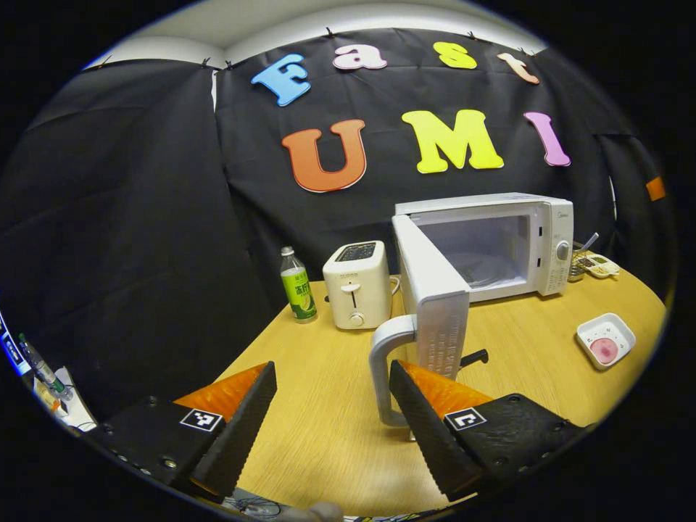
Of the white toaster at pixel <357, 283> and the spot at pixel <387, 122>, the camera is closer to the white toaster at pixel <357, 283>.
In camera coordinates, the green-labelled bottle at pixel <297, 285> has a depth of 49 centimetres.
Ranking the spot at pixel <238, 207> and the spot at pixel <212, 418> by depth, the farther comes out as the spot at pixel <238, 207>.
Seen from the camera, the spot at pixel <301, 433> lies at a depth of 22 centimetres.
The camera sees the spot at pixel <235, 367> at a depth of 36 centimetres.
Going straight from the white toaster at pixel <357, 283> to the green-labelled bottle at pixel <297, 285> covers 14 centimetres.
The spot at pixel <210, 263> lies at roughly 67 centimetres from the camera.
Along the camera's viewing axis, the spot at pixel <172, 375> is 50 centimetres out.
